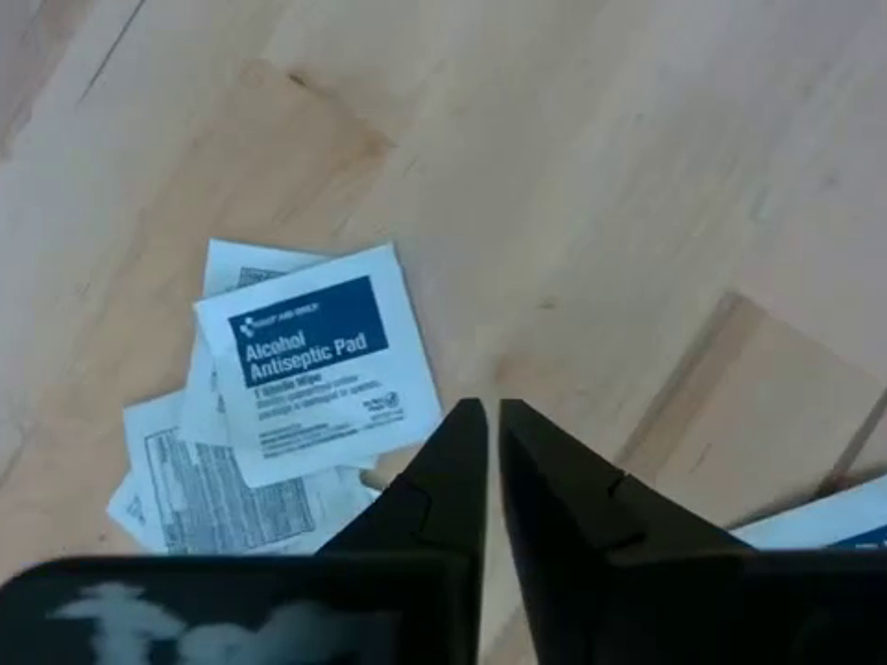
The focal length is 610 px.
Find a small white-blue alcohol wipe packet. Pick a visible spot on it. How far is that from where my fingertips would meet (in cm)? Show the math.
Where the fingertips would meet: pixel (503, 434), depth ≈ 10.9 cm
Small white-blue alcohol wipe packet: pixel (328, 390), depth ≈ 14.8 cm
Ahead = object depth - fingertip depth = 14.8 - 10.9 = 3.9 cm
Right of the fingertips ≈ -3.9 cm
Down from the fingertips ≈ -0.4 cm
Total distance = √(ahead² + right² + down²) = √(3.9² + (-3.9)² + (-0.4)²) = 5.5 cm
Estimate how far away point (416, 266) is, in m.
0.15
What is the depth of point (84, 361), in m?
0.16
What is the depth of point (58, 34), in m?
0.16
